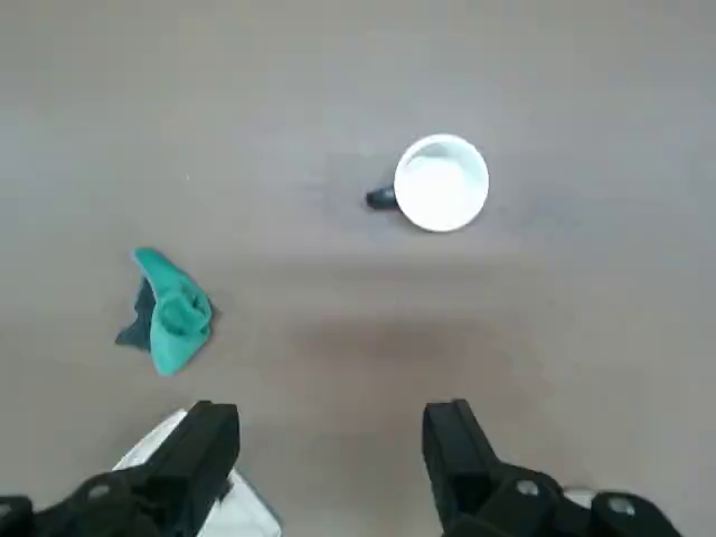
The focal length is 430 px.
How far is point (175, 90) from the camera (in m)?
0.51
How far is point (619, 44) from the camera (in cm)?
49.0
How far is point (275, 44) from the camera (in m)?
0.50
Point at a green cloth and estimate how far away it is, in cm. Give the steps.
Pixel: (180, 330)
Endpoints: (152, 312), (208, 302)
Size in pixels = √((208 − 152)² + (312 − 302)²) = 57 px
Physical size ≈ 6.4 cm
Depth = focal length × physical size ÷ size in pixels = 430 × 6.4 ÷ 57 = 48.3 cm
